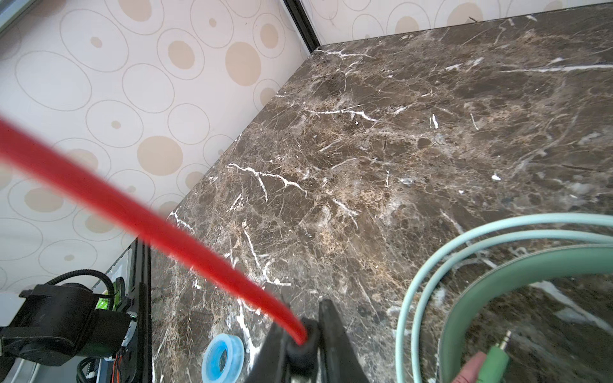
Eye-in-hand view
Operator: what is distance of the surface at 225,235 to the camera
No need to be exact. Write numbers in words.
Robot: Three hundred ninety-nine millimetres.
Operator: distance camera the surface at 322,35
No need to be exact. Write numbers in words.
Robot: Six hundred fifty-seven millimetres.
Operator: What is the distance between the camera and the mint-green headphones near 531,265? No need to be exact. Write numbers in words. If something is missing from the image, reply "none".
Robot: One hundred thirty-one millimetres.
